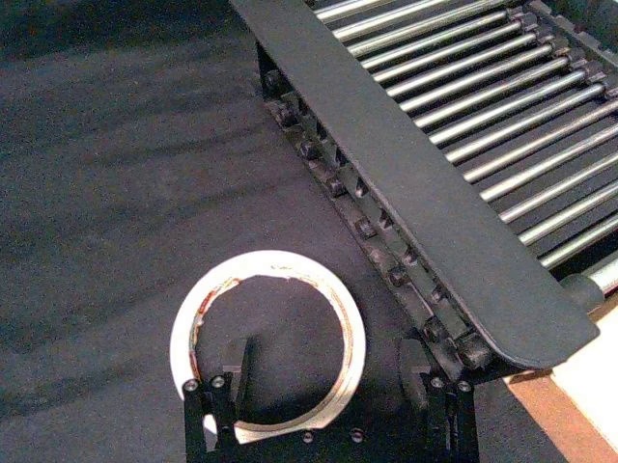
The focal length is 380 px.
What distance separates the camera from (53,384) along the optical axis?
179mm

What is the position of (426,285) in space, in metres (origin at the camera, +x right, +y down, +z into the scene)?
(0.055, 0.023, 0.182)

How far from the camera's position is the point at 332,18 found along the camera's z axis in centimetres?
23.9

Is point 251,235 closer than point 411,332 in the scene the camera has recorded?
No

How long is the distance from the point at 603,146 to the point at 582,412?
0.18 metres

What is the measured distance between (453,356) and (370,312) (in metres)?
0.04

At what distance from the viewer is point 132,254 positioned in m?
0.21

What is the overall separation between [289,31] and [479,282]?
0.14m

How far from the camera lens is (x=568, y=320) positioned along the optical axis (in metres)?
0.11

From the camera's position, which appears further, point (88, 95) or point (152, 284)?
point (88, 95)

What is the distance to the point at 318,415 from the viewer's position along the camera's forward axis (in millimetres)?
161

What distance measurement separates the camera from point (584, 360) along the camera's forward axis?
17.7cm

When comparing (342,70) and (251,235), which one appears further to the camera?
(251,235)

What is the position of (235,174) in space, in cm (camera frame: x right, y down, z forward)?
(-4.8, -3.9, 23.7)

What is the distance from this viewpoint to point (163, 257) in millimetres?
211

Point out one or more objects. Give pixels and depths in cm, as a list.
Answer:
- white tape (271,343): 18.8 cm

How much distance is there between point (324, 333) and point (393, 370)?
0.04m

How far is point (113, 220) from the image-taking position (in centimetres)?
22.1
